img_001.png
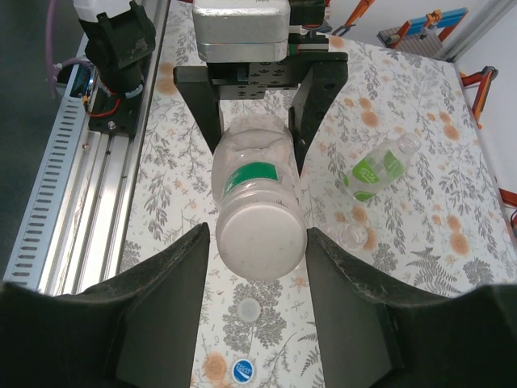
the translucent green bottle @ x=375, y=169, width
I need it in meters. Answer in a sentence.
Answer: The breadth of the translucent green bottle @ x=375, y=169 is about 0.055 m.
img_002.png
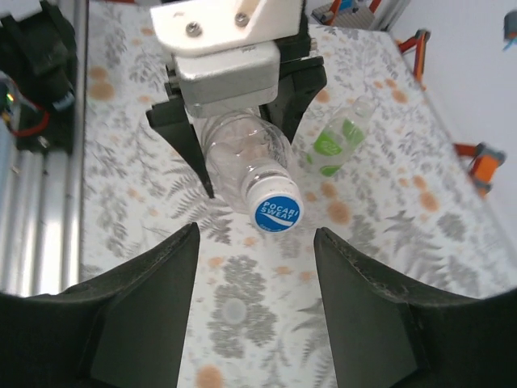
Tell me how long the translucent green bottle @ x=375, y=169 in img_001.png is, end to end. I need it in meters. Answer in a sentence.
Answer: The object referred to as the translucent green bottle @ x=375, y=169 in img_001.png is roughly 0.138 m long.
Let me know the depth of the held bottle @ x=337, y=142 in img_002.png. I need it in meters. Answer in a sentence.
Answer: The estimated depth of the held bottle @ x=337, y=142 in img_002.png from the camera is 0.460 m.
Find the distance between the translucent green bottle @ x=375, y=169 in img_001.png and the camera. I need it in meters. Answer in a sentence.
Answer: The camera's distance to the translucent green bottle @ x=375, y=169 in img_001.png comes out to 0.474 m.
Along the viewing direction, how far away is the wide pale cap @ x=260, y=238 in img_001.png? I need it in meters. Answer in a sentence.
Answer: The camera sees the wide pale cap @ x=260, y=238 in img_001.png at a depth of 0.136 m.
